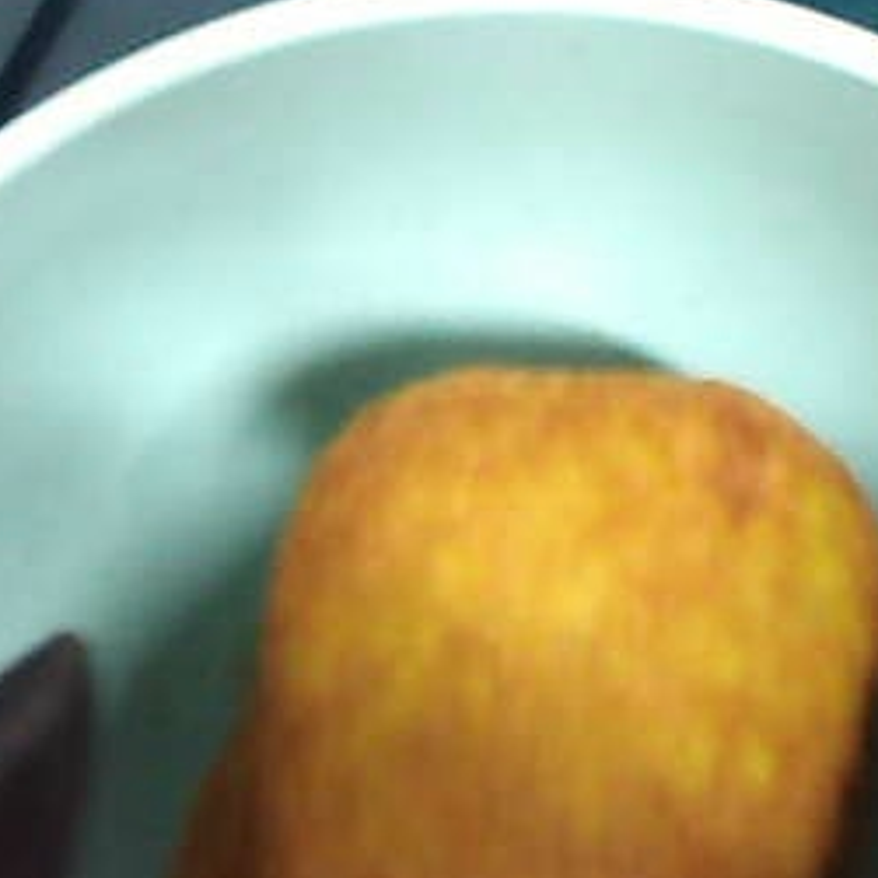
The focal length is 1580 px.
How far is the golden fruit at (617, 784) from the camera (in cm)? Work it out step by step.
True span ≈ 4.4 cm
Opposite edges: (247, 708), (839, 830)
Span in the image = √((839 - 247)² + (830 - 708)²) = 604 px
Distance from the camera = focal length × true span / span in the image = 1580 × 4.4 / 604 = 11.5 cm
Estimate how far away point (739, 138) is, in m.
0.129
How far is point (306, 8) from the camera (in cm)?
11.9
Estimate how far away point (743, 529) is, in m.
0.117
